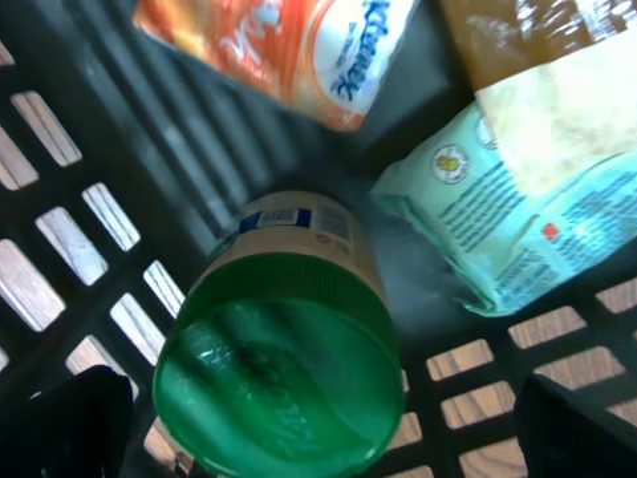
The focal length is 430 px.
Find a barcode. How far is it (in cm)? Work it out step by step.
Location: (333, 223)
Opposite edges: (318, 215), (348, 228)
Apparent size = √((348 - 318)² + (228 - 215)²) = 33 px
Physical size ≈ 1.1 cm
Depth = focal length · physical size / apparent size = 430 · 1.1 / 33 = 14.3 cm
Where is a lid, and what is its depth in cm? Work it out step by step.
Location: (278, 387)
Opposite edges: (158, 365), (398, 365)
Apparent size = 398 - 158 = 240 px
Physical size ≈ 5.5 cm
Depth = focal length · physical size / apparent size = 430 · 5.5 / 240 = 9.9 cm
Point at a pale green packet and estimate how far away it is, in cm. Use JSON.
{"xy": [519, 240], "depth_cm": 14.9}
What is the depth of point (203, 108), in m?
0.16
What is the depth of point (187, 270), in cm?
18.5
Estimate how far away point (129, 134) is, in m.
0.16
